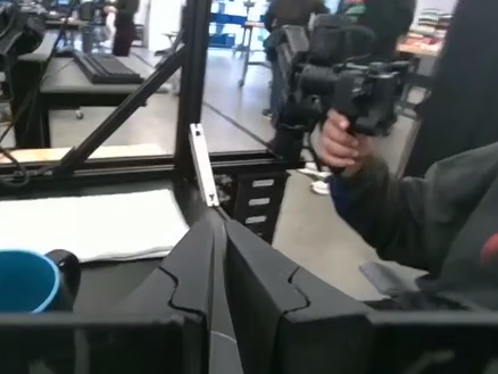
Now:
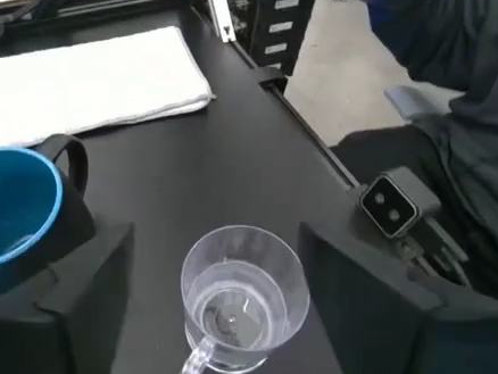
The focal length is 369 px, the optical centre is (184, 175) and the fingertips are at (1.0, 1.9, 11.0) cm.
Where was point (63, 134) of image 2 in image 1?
[64, 249]
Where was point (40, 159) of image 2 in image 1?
[43, 259]
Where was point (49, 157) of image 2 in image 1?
[51, 259]
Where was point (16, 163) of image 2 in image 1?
[22, 261]
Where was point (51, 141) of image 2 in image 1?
[54, 253]
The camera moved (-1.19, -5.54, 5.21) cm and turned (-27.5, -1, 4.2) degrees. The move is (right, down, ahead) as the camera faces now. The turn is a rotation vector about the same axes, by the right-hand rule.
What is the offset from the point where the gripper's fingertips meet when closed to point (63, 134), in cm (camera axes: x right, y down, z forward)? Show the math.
Same point in image 1: (64, 249)
Lens distortion: small
Corrected for the turn = (64, 249) rotated by (27.5, 1, -4.2) degrees = (69, 77)
Shift in y = 77 - 134 = -57 px
Pixels from centre = 77 - 175 = -98 px
Depth = (focal length * move down - pixels from centre * move ahead) / shift = (369 * (-5.54) - (-98) * 5.21) / (-57) = (-2044.26 - (-510.58)) / (-57) = -1533.68 / (-57) = 26.9 cm
Right of the camera = (x - centre x) * depth / focal length = (63 - 184) * 26.9 / 369 = -8.8 cm
Down from the camera = (y - centre y) * depth / focal length = (134 - 175) * 26.9 / 369 = -3.0 cm
Offset = (right, down, depth) - fingertips = (-8.8, -3.0, 26.9) - (1.0, 1.9, 11.0) = (-9.8, -4.9, 15.9) cm
Between the fingers? no
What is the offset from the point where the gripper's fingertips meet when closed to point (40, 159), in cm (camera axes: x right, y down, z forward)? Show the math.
Same point in image 1: (43, 259)
Lens distortion: small
Corrected for the turn = (43, 259) rotated by (27.5, 1, -4.2) degrees = (50, 89)
Shift in y = 89 - 159 = -70 px
Pixels from centre = 89 - 175 = -86 px
Depth = (focal length * move down - pixels from centre * move ahead) / shift = (369 * (-5.54) - (-86) * 5.21) / (-70) = (-2044.26 - (-448.06)) / (-70) = -1596.2 / (-70) = 22.8 cm
Right of the camera = (x - centre x) * depth / focal length = (40 - 184) * 22.8 / 369 = -8.9 cm
Down from the camera = (y - centre y) * depth / focal length = (159 - 175) * 22.8 / 369 = -1.0 cm
Offset = (right, down, depth) - fingertips = (-8.9, -1.0, 22.8) - (1.0, 1.9, 11.0) = (-9.9, -2.9, 11.8) cm
Between the fingers? no
